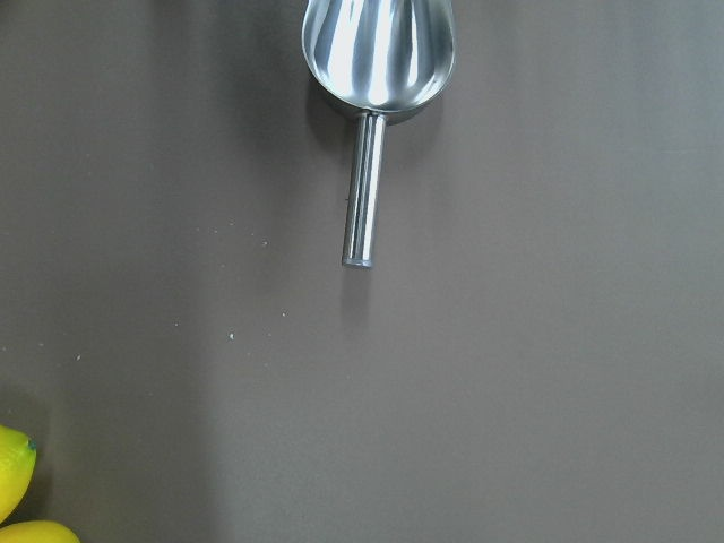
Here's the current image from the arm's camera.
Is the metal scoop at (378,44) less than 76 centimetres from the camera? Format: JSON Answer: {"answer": true}
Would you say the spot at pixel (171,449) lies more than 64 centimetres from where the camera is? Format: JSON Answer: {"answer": false}
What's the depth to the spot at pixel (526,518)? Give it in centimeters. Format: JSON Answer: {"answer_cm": 37.8}
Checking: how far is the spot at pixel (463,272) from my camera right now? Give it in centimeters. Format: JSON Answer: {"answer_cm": 37.2}
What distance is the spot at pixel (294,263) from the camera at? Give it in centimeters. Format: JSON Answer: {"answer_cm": 35.7}
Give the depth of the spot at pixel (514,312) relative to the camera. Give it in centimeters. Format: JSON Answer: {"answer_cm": 37.7}
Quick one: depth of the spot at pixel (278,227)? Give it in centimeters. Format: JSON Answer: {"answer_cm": 35.6}
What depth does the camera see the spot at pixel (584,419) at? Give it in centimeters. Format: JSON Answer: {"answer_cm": 38.4}
